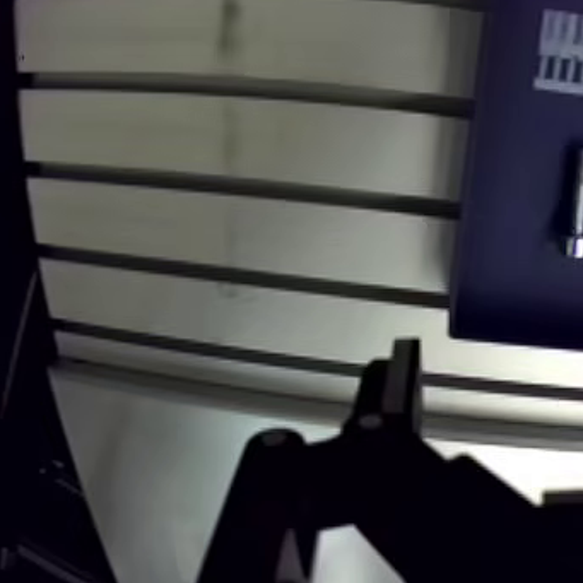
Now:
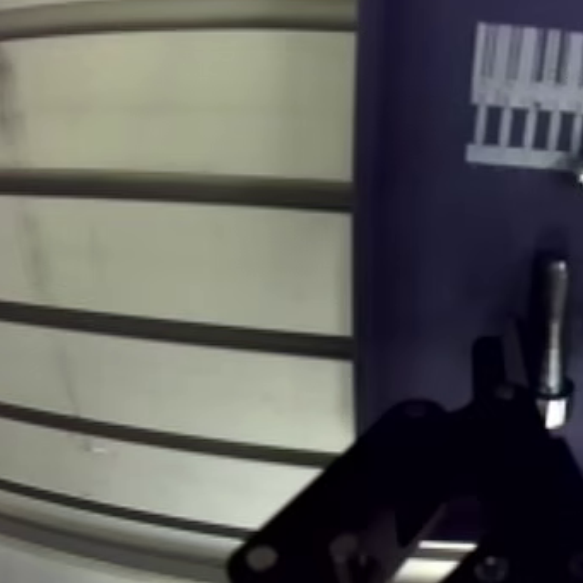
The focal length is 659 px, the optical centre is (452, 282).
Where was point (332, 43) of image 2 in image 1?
[459, 15]
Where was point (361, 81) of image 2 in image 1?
[487, 33]
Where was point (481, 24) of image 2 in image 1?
[546, 10]
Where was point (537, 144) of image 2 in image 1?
[574, 80]
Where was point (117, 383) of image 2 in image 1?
[272, 237]
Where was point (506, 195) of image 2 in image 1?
[555, 109]
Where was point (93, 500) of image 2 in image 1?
[222, 344]
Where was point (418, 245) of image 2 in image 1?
[501, 137]
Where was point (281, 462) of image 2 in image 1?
[392, 301]
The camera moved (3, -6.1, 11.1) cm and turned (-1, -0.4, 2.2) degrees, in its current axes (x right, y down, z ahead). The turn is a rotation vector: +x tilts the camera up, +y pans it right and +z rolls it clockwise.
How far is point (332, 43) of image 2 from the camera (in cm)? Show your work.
In image 1: (459, 15)
Lens distortion: too large to triangulate
Depth by eye ≈ 15.5 cm
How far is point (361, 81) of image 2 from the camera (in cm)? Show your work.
In image 1: (487, 33)
Lens distortion: too large to triangulate
Depth by eye ≈ 13.1 cm
